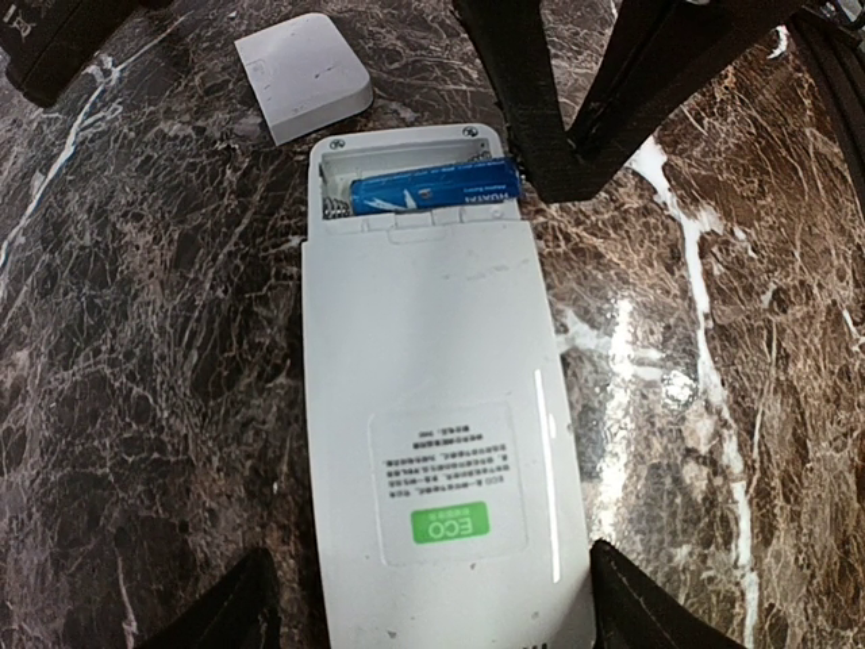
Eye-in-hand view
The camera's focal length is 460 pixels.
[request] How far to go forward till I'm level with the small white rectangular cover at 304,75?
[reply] ~3.5in
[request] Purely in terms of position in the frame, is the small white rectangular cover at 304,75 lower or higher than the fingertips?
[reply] higher
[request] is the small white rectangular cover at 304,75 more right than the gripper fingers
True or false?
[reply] false
